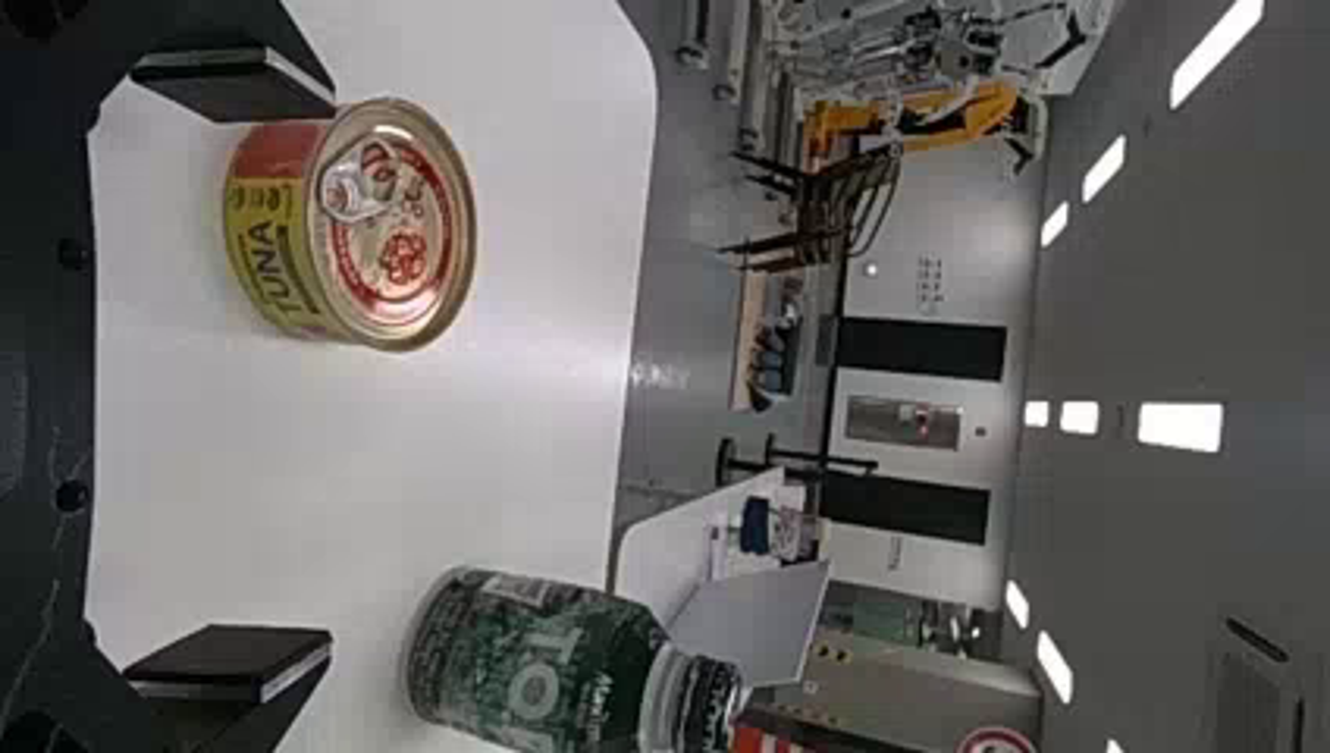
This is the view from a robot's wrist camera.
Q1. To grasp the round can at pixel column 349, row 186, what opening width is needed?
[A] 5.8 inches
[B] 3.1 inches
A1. B

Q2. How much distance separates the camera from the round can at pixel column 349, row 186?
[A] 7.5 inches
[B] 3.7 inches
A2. A

